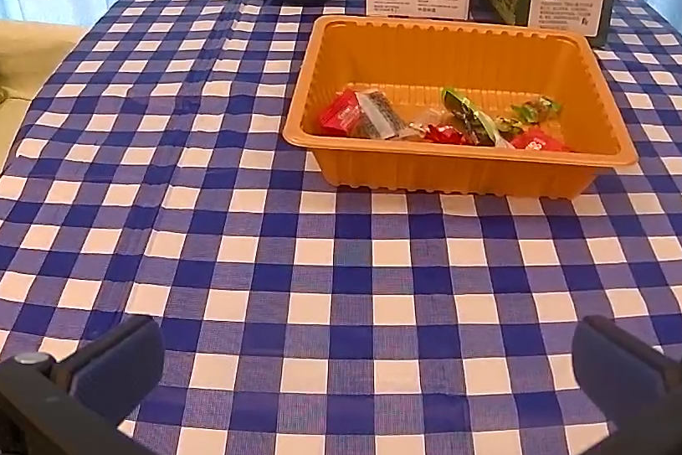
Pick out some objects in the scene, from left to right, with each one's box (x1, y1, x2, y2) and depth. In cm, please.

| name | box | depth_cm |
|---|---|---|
| orange plastic basket | [283, 16, 637, 198] | 62.4 |
| snack packet | [318, 88, 362, 137] | 50.2 |
| snack packet | [354, 89, 408, 139] | 55.5 |
| snack packet | [403, 106, 452, 141] | 56.7 |
| snack packet | [423, 125, 471, 145] | 54.6 |
| snack packet | [442, 88, 500, 147] | 54.3 |
| snack packet | [510, 126, 568, 152] | 53.4 |
| snack packet | [511, 96, 561, 126] | 59.3 |

